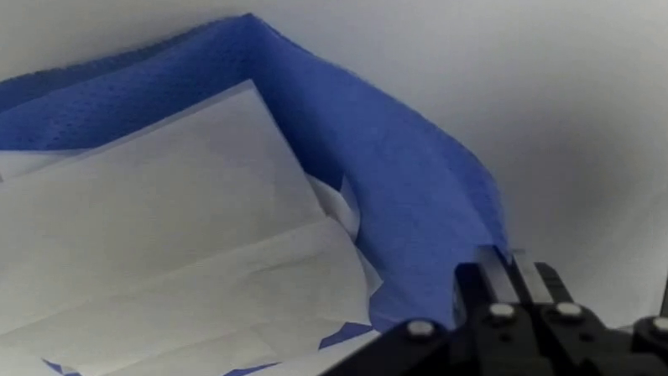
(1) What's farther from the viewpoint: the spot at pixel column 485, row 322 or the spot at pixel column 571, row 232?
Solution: the spot at pixel column 571, row 232
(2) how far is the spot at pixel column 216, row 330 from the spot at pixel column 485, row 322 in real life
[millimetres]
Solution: 229 mm
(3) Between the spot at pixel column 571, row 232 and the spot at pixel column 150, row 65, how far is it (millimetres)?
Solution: 270 mm
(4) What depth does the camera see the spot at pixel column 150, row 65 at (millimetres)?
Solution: 234 mm
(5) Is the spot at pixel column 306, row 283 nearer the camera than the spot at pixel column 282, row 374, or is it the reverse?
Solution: the spot at pixel column 306, row 283
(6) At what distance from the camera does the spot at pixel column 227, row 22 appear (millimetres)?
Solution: 229 mm
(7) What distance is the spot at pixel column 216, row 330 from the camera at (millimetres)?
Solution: 320 mm
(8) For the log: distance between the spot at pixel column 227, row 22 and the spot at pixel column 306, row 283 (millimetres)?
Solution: 141 mm
